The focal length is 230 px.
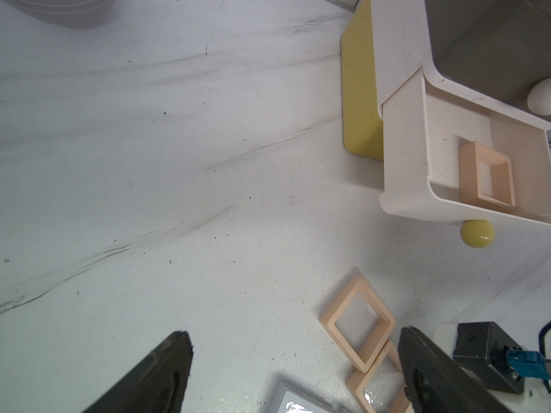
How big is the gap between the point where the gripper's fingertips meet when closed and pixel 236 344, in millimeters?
162

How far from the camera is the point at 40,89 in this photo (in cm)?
22.5

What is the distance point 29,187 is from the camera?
0.21 metres

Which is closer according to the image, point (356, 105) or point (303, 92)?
point (356, 105)

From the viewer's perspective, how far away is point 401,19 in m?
0.24

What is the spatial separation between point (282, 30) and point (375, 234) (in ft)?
0.99

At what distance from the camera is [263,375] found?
23.2 cm

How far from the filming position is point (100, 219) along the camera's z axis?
218 millimetres

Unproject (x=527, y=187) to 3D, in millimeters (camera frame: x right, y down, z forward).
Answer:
(288, -20, 249)

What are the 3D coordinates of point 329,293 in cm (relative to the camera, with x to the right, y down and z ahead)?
(6.5, 9.7, 27.2)

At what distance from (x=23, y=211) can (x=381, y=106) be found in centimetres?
34.6

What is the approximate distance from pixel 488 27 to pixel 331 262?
0.24 m

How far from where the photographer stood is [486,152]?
0.26 m

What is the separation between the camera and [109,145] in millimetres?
232

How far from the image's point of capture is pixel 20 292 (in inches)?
7.55

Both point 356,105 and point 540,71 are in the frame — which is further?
point 356,105

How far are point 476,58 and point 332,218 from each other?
0.628ft

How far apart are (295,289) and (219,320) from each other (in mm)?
86

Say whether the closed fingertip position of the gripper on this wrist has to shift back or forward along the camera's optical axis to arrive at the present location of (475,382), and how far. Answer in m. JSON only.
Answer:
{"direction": "back", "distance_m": 0.033}

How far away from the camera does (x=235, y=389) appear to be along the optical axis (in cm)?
22.2

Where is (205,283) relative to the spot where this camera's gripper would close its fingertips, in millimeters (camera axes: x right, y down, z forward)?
(-74, 21, 138)

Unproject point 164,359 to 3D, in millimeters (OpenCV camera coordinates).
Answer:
(-37, 48, 79)

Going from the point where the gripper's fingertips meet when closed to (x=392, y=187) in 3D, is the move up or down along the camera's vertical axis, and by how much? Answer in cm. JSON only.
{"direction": "up", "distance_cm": 6.8}

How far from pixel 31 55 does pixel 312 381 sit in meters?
0.41

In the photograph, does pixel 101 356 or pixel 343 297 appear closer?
pixel 101 356

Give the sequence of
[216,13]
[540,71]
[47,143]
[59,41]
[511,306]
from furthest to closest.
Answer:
[511,306] → [216,13] → [59,41] → [47,143] → [540,71]

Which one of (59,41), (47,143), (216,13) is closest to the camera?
(47,143)
